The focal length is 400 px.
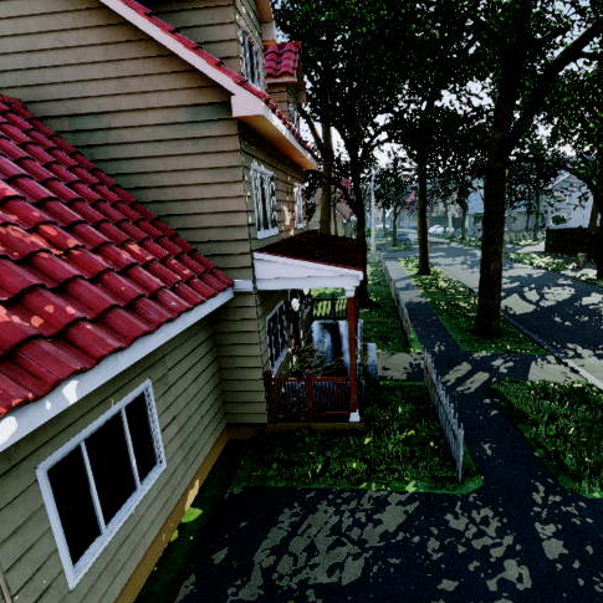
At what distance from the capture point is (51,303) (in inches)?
149

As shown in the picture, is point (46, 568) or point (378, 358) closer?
point (46, 568)

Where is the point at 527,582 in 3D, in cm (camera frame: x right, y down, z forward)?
(286, 355, 462)

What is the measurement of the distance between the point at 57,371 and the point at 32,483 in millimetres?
1183

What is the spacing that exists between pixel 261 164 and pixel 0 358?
649 cm

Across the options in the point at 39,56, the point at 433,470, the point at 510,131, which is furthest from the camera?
the point at 510,131

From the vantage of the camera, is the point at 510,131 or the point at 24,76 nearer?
the point at 24,76

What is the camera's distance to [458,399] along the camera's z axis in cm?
949

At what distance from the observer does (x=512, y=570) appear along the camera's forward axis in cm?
481

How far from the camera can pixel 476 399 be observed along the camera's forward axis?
942cm

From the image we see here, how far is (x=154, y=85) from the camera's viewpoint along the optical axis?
7.09m

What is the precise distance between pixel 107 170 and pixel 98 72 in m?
1.54

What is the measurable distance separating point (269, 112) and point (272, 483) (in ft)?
21.0

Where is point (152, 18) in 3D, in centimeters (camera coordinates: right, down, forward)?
(-231, -441, 673)

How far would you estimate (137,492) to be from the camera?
16.7ft

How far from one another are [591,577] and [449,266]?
29636 mm

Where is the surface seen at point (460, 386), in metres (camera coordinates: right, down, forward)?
(4.27, 2.28, 10.23)

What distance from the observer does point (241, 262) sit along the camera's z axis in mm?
7531

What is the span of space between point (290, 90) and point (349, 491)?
37.0 feet

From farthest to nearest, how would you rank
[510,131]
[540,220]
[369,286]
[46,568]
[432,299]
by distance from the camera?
[540,220] → [369,286] → [432,299] → [510,131] → [46,568]

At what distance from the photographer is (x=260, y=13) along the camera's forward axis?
28.8 ft

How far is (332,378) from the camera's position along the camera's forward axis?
787 cm

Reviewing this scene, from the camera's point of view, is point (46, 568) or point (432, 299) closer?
point (46, 568)
